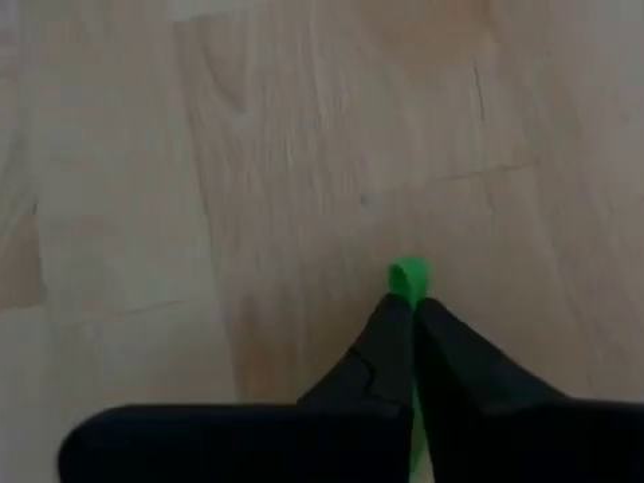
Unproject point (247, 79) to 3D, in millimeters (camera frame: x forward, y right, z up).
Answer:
(114, -19, 41)

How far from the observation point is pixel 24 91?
0.117 metres

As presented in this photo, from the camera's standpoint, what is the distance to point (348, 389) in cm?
6.2

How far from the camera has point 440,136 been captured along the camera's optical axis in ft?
0.356

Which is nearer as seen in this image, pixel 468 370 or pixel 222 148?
pixel 468 370

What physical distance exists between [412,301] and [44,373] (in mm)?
89

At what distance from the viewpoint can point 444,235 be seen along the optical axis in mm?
106

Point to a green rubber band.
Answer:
(408, 277)

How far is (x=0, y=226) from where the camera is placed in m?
0.115

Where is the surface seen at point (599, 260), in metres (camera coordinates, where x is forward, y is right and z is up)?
(0.103, 0.069, -0.005)

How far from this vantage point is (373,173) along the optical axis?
10.9 cm

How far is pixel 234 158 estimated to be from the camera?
112 millimetres

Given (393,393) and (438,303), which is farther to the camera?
(438,303)

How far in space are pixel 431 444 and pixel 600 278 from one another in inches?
2.36

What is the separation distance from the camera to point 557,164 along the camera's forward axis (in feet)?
0.347

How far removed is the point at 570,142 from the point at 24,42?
142mm

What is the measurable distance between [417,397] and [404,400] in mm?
33
